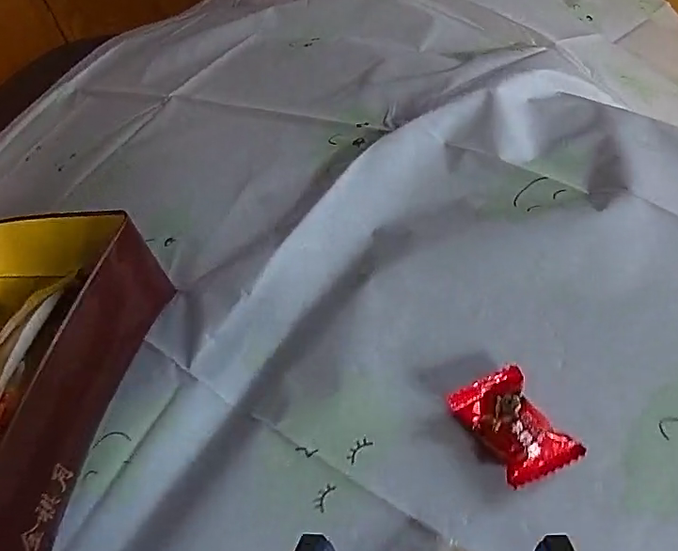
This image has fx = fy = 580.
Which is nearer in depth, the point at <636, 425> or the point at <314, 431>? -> the point at <636, 425>
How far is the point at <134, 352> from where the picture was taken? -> about 26.0 cm
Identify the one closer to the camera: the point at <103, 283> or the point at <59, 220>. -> the point at <103, 283>
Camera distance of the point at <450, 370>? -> about 21.3 cm
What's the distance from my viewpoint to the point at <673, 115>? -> about 42.0 cm
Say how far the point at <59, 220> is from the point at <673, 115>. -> about 45.9 cm
